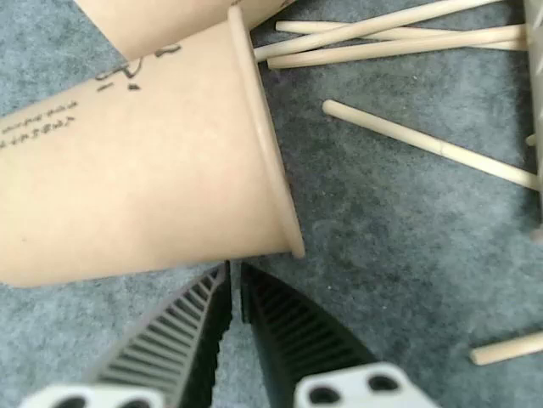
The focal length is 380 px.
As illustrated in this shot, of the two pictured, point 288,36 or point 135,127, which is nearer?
point 135,127

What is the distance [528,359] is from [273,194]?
0.117 meters

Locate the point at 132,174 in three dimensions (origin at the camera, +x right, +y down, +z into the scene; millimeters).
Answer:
(-31, -7, 87)

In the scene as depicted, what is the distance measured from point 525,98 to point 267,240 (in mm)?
126

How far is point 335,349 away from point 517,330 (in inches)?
3.45

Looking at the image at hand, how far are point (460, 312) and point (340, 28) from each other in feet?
0.377

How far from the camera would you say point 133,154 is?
8.7 centimetres

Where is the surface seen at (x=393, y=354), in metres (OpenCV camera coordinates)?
(0.043, 0.052, 0.134)

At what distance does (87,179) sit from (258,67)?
0.089 m

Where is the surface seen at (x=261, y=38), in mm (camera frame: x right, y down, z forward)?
(-3, -67, 156)

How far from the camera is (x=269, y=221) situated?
8.8 cm

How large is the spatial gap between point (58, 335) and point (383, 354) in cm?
11.5

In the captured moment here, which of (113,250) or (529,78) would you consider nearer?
(113,250)

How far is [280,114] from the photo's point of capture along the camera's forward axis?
151mm

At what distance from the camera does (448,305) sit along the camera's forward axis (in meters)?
0.137

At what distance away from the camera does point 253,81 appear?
0.265 feet

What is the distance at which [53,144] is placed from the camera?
3.63 inches

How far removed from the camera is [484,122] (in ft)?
0.489

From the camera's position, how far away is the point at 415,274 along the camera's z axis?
139 millimetres

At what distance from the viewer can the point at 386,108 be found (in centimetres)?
15.1

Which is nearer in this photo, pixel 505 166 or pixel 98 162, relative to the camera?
pixel 98 162
